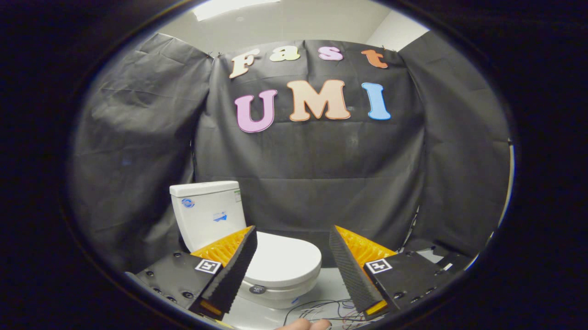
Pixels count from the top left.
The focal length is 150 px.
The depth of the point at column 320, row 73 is 29.8 inches.
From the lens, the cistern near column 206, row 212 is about 20.8 inches away.
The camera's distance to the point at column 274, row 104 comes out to 32.0 inches.
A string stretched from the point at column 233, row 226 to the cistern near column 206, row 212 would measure 6.1 inches.
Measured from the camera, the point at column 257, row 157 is 34.7 inches away.
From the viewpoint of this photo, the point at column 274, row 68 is 30.8 inches away.
